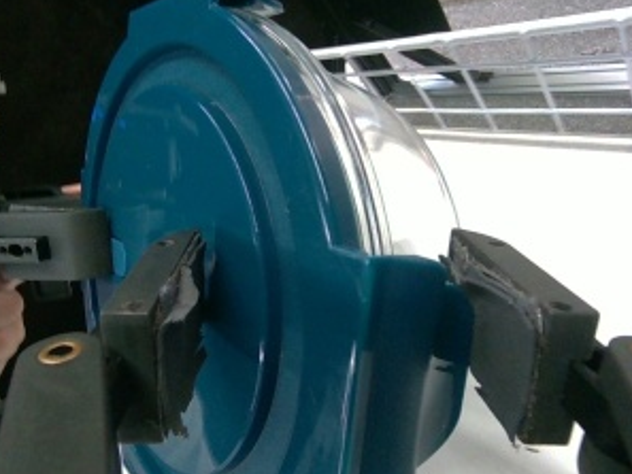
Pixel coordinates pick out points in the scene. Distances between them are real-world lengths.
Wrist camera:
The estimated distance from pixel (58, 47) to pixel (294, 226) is 47 in.
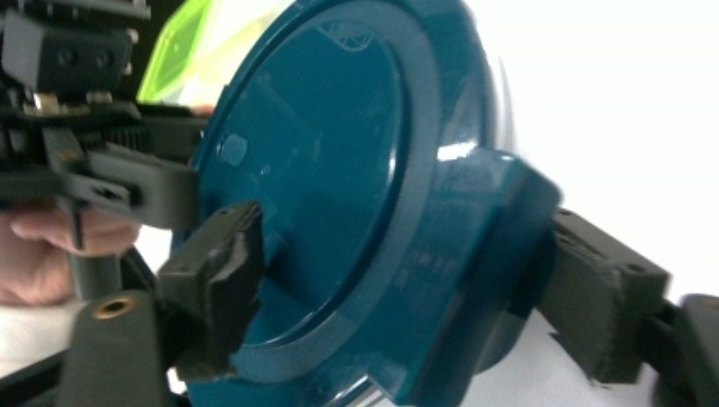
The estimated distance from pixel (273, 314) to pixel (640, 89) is 5 in.
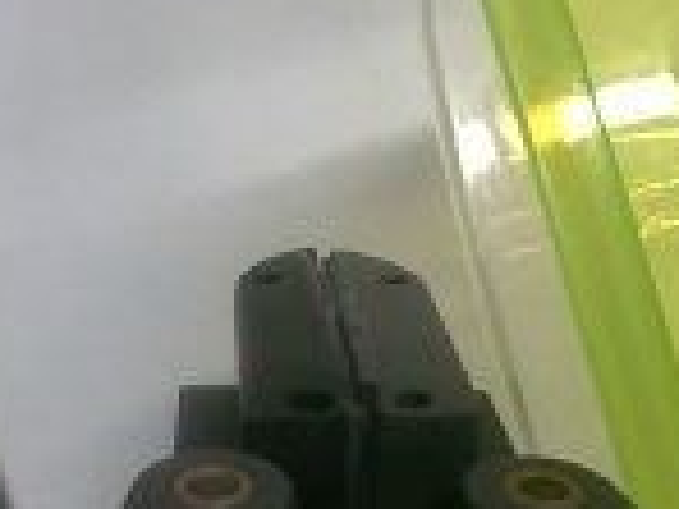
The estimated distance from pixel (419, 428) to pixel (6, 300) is 3 in.
